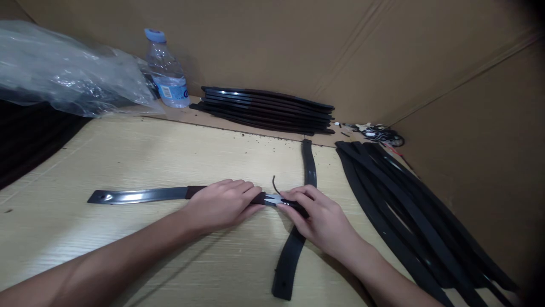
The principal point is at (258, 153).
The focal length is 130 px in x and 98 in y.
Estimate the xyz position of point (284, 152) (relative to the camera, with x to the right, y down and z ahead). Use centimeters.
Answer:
(7.1, -0.4, 36.7)

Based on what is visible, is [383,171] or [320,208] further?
[383,171]

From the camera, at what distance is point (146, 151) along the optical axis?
11.54 inches

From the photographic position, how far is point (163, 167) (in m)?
0.275

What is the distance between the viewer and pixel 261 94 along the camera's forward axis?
382mm

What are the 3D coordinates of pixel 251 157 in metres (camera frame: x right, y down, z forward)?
(-0.018, 0.013, 0.333)

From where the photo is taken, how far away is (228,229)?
221 millimetres

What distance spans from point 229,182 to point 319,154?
0.282m

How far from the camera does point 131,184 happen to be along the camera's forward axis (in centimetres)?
24.2

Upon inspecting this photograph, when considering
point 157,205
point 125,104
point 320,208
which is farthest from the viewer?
point 125,104

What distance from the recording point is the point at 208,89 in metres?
0.387

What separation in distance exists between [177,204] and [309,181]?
27.2cm

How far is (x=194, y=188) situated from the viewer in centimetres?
23.9

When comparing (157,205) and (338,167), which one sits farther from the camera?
(338,167)

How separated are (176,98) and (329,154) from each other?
0.483 meters

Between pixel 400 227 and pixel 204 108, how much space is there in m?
0.605

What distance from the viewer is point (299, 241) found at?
0.225m

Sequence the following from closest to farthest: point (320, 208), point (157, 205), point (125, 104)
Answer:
point (320, 208) → point (157, 205) → point (125, 104)

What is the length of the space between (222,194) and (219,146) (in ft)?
0.584

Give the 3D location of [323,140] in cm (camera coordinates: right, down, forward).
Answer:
(21.0, -5.2, 43.2)

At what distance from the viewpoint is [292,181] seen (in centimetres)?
30.7

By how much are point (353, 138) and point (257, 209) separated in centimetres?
45.8

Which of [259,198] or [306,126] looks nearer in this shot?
[259,198]
